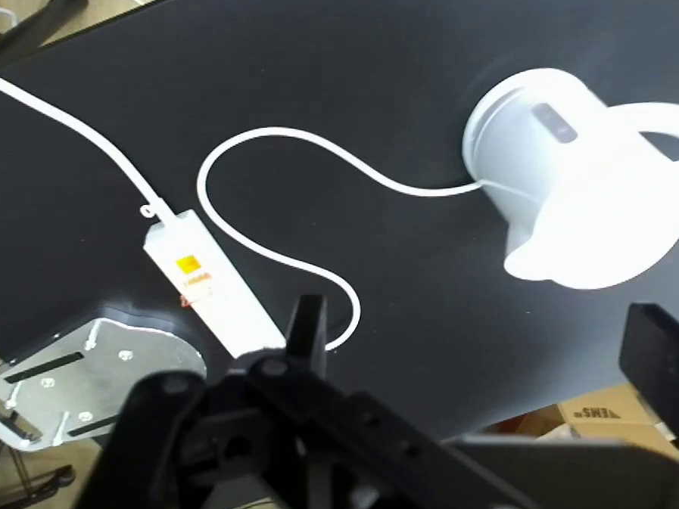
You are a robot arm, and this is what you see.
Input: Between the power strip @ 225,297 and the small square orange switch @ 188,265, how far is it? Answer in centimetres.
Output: 5.5
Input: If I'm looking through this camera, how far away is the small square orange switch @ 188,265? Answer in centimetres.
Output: 57.2
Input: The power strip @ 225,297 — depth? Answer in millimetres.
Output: 602
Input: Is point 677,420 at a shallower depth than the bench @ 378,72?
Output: Yes
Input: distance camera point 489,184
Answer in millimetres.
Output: 517
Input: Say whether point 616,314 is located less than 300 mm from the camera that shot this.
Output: No
